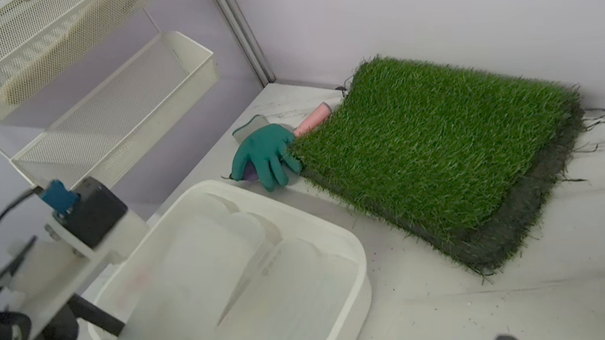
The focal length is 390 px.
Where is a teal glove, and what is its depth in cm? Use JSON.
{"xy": [264, 149], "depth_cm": 68.8}
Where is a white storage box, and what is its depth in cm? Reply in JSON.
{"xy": [253, 330], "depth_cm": 45.4}
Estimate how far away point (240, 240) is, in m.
0.32
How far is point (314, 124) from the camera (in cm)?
67.8
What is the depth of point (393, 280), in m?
0.45
